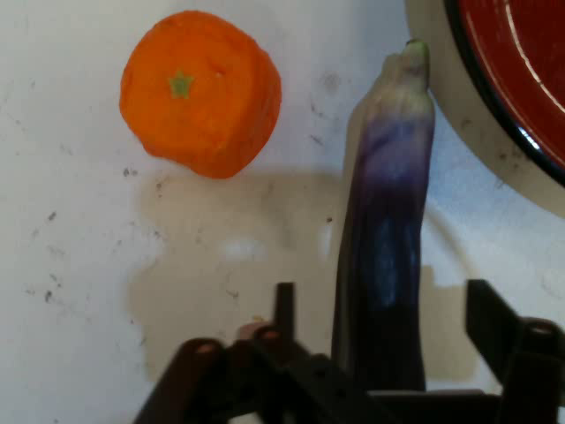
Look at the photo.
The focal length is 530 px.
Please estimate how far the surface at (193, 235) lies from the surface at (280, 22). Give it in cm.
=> 10.5 cm
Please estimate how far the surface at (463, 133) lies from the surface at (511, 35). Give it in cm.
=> 4.4 cm
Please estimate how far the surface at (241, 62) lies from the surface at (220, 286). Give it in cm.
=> 10.5 cm
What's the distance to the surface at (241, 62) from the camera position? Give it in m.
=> 0.195 m
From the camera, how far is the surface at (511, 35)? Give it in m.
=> 0.226 m
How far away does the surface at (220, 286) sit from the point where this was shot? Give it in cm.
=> 24.9 cm
